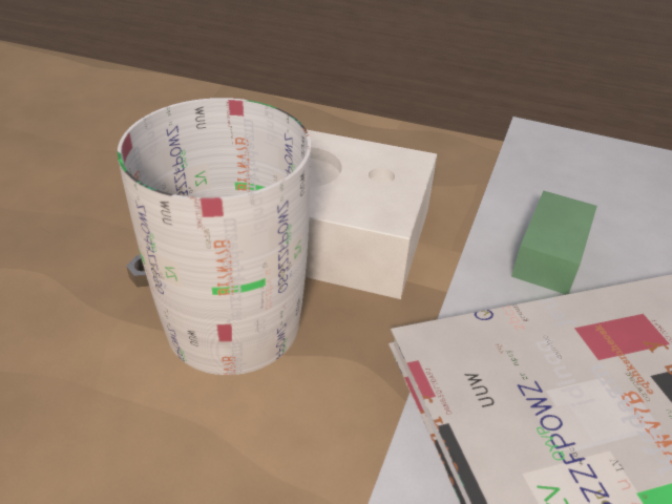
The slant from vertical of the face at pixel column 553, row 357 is 90°.
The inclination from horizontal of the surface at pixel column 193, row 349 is 85°.
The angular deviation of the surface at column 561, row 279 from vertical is 0°.
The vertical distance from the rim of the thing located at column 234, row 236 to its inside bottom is 9.8 centimetres.
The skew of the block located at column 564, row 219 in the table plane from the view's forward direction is 24°.
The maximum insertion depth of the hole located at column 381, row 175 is 0.6 centimetres.
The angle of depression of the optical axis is 41°.
